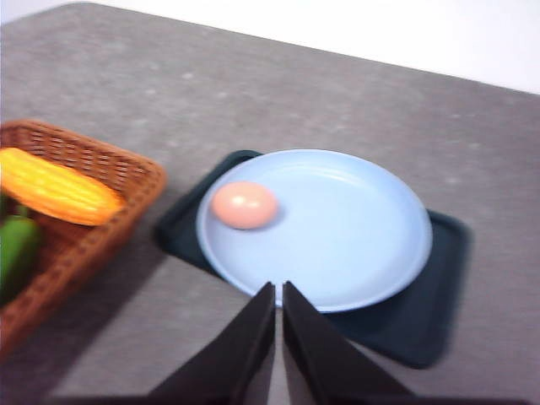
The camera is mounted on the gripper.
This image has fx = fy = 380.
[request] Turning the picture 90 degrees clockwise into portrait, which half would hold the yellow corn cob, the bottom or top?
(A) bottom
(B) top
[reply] B
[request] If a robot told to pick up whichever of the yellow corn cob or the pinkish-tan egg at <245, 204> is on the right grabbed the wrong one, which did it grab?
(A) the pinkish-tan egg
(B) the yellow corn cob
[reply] B
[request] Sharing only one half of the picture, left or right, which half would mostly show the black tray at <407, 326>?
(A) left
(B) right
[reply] B
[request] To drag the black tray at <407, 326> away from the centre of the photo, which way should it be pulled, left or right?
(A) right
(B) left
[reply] A
